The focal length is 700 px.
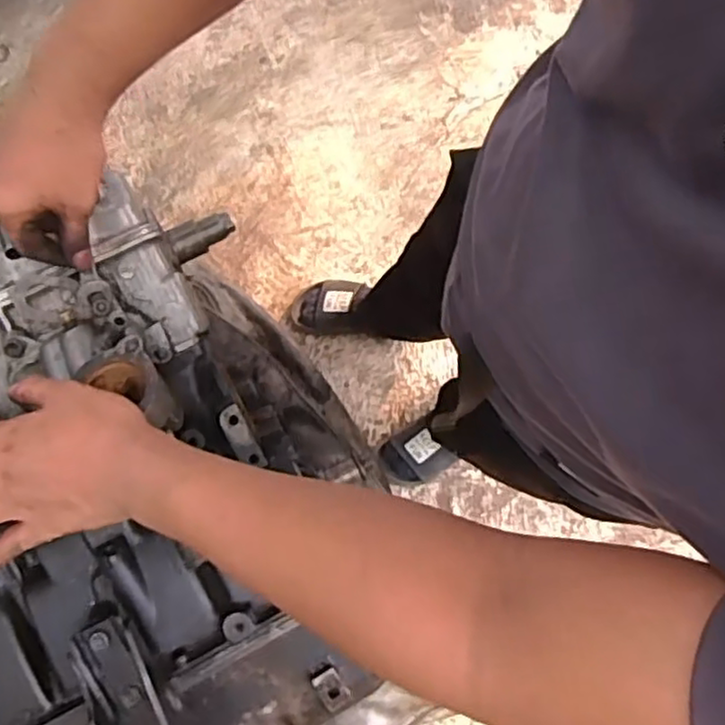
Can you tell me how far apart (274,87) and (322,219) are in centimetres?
32.2

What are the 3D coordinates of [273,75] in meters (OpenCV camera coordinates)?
(-0.193, -0.617, 1.486)

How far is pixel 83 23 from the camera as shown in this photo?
37.3cm

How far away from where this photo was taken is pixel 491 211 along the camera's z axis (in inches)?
15.47

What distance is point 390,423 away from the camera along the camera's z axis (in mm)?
1323

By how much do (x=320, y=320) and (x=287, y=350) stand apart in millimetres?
510

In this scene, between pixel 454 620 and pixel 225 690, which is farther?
pixel 225 690

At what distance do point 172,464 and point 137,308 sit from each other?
0.657 ft

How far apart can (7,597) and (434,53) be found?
133.6cm

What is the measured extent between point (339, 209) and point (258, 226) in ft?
0.546

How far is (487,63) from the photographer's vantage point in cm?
148.8

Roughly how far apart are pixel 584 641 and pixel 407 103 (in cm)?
136.8

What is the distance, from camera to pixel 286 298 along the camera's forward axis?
4.455ft

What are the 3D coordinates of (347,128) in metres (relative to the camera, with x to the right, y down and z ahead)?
(-0.034, -0.483, 1.438)

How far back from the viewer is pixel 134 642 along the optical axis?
523 mm

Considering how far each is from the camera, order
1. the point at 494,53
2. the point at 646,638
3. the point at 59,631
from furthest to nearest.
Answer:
1. the point at 494,53
2. the point at 59,631
3. the point at 646,638

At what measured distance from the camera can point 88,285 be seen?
0.501m

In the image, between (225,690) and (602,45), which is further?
(225,690)

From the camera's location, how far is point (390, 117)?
1.458m

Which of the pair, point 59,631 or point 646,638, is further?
point 59,631

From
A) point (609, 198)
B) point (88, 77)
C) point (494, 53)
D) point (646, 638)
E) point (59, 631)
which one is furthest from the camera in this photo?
point (494, 53)

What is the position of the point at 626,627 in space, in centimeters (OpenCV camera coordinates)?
(9.2, 9.3, 25.3)

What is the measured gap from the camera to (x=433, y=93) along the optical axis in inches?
57.86
